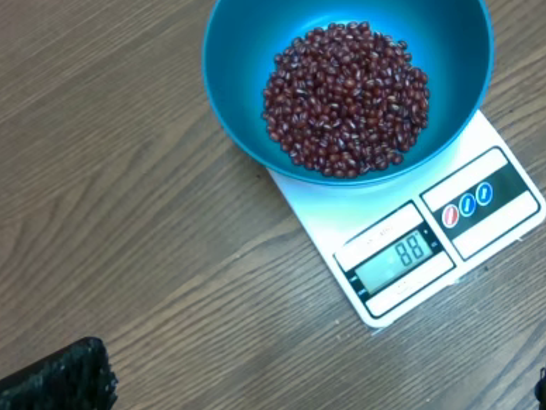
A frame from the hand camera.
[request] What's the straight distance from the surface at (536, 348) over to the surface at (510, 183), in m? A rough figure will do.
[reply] around 0.11 metres
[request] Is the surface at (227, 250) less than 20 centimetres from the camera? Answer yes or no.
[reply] no
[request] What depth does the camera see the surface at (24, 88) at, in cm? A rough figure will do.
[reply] around 42 centimetres
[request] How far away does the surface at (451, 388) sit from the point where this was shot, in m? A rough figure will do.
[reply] around 0.30 metres
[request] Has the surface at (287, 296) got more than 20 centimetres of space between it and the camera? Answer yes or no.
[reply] yes
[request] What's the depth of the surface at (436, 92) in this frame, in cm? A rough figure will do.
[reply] around 30 centimetres
